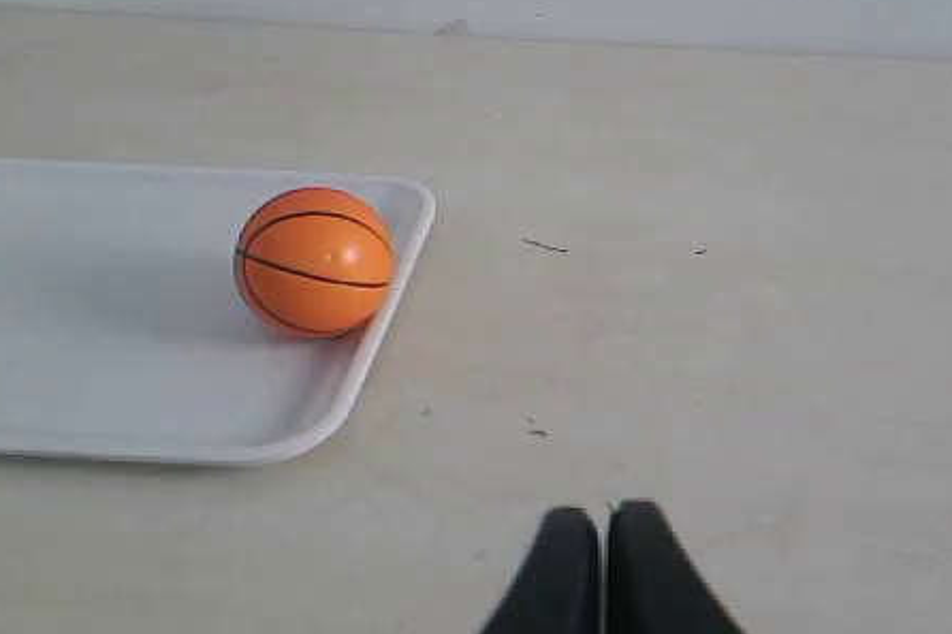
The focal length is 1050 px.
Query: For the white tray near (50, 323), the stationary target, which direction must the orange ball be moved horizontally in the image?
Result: Left.
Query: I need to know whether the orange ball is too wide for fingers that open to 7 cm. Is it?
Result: No.
